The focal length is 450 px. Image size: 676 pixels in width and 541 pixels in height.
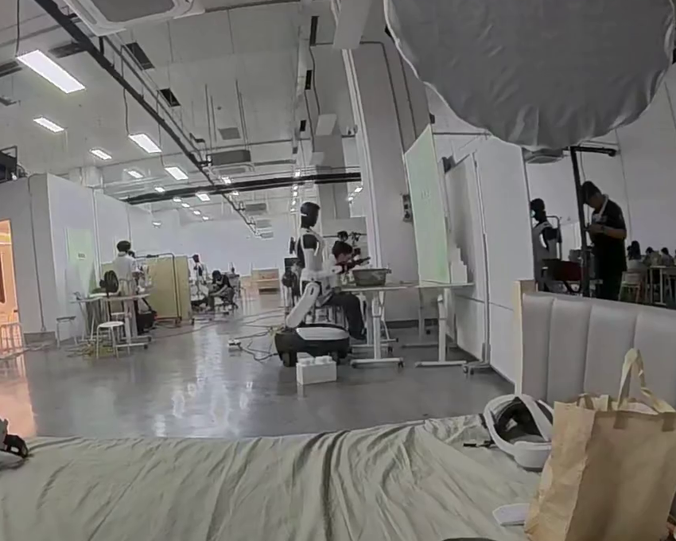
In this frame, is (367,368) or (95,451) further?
(367,368)

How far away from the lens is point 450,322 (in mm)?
4858

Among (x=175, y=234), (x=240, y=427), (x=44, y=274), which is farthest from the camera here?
(x=175, y=234)

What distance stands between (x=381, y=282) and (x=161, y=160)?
495.8 cm

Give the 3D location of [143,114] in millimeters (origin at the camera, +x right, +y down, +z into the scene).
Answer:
(-3163, -2820, 7111)

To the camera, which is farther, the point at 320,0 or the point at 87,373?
the point at 320,0

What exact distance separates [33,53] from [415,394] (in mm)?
4653

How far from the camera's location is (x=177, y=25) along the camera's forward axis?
626.9 cm

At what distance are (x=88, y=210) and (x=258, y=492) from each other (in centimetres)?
763.5

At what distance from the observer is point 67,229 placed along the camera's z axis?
650.4cm

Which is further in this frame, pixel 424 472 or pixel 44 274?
pixel 44 274

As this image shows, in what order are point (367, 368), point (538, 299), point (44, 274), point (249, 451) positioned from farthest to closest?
point (44, 274), point (367, 368), point (538, 299), point (249, 451)

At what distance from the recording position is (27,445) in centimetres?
101.8

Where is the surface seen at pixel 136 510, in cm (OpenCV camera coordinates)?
(-37.1, 47.4, 73.8)

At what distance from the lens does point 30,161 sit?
21.490 ft

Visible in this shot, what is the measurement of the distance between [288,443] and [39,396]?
3414 millimetres

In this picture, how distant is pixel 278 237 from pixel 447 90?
6.30 meters

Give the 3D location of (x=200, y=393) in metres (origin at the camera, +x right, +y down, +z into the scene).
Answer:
(-1.118, 1.027, 3.555)

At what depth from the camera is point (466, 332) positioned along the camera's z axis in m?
4.33

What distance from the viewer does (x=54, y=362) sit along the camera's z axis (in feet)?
15.93

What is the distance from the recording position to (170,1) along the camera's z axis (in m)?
3.20

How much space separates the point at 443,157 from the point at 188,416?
11.274 ft

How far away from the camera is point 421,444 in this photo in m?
1.11
